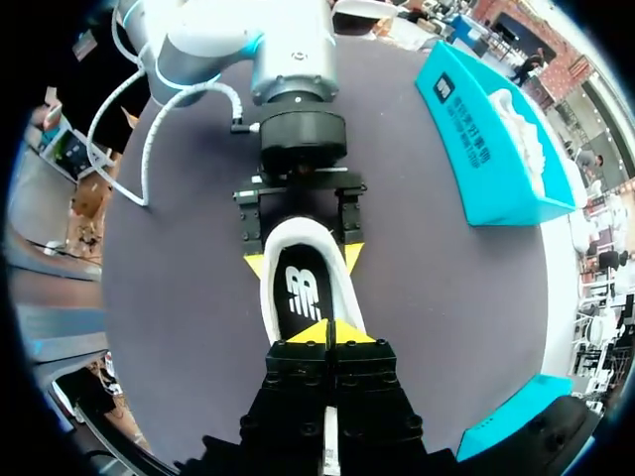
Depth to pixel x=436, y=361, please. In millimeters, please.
241 millimeters
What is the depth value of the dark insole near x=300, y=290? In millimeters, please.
202 millimeters
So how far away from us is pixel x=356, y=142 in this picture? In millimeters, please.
290 millimeters
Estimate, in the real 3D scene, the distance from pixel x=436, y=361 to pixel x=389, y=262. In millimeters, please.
168 millimeters
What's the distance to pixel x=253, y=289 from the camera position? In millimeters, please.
231 millimeters
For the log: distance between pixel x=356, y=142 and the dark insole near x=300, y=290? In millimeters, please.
230 millimeters
